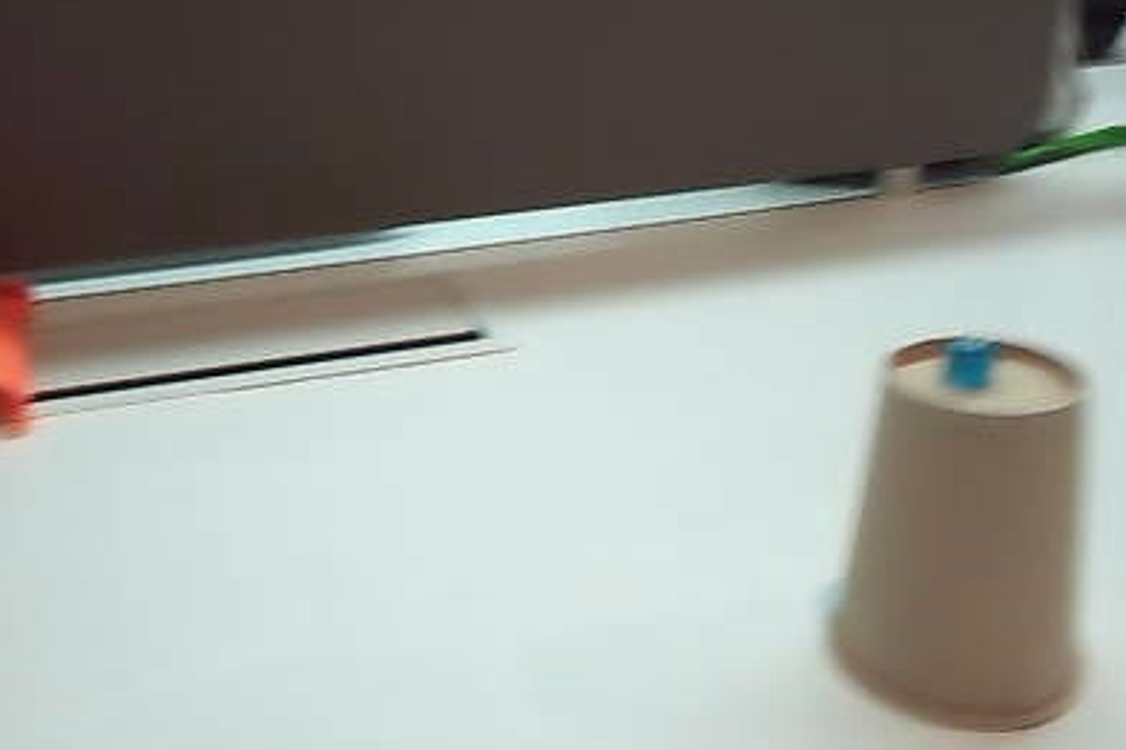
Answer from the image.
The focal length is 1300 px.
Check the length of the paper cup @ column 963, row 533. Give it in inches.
Approximately 4.2 in.
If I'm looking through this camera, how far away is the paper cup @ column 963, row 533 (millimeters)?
Approximately 348 mm.
